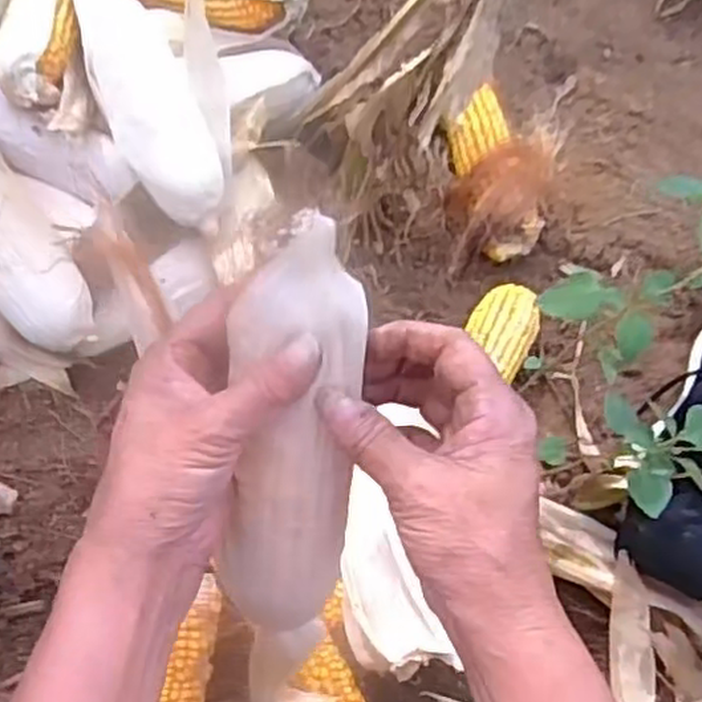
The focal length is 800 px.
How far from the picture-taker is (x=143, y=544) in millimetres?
305

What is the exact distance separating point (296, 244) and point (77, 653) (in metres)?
0.18

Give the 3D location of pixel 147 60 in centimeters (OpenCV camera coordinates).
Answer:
(-17.2, -23.1, 70.5)

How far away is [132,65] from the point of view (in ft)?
2.30

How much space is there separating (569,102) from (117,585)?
76.9 cm

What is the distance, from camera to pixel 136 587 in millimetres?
302

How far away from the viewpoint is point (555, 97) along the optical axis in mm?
924

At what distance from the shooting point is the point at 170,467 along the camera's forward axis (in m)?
0.31

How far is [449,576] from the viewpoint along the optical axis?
30.9cm

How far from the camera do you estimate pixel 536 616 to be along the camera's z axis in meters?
0.31

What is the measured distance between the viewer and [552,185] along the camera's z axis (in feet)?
2.88

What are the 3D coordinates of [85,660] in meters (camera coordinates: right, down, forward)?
(-0.103, 0.120, 0.286)

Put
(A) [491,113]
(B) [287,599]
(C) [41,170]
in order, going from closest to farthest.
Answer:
(B) [287,599] → (C) [41,170] → (A) [491,113]

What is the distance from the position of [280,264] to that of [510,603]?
15.7 centimetres

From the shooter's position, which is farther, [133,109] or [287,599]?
[133,109]

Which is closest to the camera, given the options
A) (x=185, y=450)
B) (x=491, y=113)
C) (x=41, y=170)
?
(x=185, y=450)

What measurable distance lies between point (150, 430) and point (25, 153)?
0.45 metres

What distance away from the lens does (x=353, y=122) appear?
0.72 m

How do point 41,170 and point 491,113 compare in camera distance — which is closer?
point 41,170

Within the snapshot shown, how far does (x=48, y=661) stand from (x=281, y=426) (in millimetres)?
137

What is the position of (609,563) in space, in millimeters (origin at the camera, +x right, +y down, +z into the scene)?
(203, 174, 662)

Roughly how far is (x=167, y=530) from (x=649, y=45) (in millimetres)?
854

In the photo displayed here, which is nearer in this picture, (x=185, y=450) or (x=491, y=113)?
(x=185, y=450)
